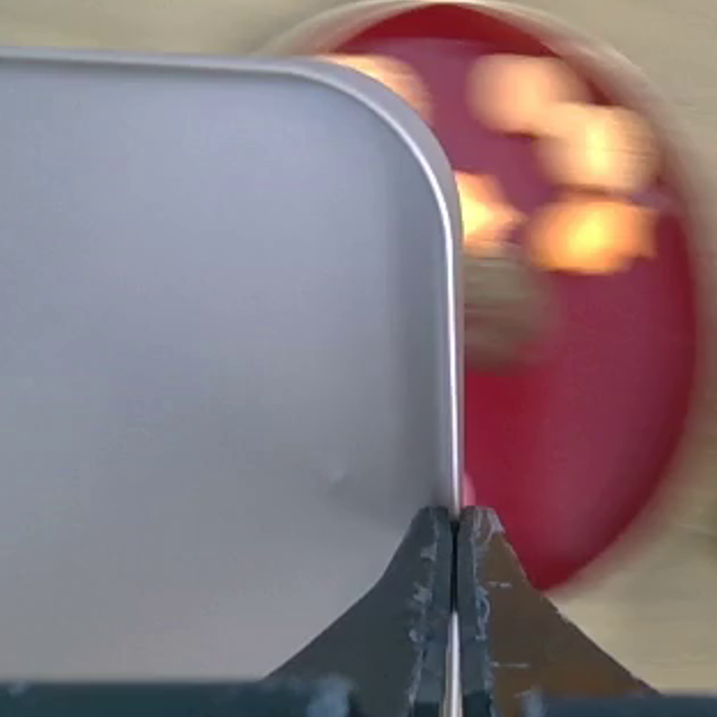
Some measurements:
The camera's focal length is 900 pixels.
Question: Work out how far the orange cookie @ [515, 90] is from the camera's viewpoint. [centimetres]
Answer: Approximately 47.0 cm.

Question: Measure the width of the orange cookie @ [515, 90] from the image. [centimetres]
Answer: I'd say 3.9 cm.

